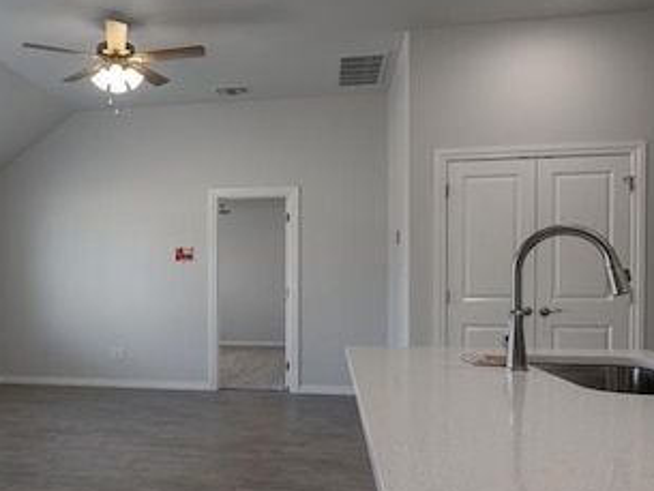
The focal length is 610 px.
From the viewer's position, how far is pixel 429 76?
181 inches

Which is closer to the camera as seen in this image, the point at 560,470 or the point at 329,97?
the point at 560,470

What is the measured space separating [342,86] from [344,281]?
1852 millimetres

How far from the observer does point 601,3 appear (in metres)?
4.41

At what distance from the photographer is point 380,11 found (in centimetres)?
429

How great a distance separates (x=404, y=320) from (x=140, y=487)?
2344 millimetres

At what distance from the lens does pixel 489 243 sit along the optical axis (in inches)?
180

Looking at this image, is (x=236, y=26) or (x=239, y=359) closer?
(x=236, y=26)

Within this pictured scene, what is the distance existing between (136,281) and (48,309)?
3.51 ft

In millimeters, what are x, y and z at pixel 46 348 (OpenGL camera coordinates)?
(-3108, -1136, -6257)

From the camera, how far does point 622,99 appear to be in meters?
4.57

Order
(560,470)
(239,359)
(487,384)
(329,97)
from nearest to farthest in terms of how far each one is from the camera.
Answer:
(560,470) → (487,384) → (329,97) → (239,359)

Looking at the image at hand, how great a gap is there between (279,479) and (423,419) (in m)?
2.71

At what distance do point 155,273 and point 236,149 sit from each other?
5.07 feet

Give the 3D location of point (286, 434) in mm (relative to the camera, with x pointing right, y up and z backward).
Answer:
(-327, -1443, -4570)

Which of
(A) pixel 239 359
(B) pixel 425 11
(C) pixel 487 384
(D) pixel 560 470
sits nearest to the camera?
(D) pixel 560 470

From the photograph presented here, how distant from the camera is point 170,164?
626cm

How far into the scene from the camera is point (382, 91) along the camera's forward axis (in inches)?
244

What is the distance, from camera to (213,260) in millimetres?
6178

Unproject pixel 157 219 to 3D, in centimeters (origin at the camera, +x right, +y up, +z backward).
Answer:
(-180, 27, -626)

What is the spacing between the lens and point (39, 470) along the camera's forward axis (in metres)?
3.43

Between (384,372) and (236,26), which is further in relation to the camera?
(236,26)

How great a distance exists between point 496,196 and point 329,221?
202 cm
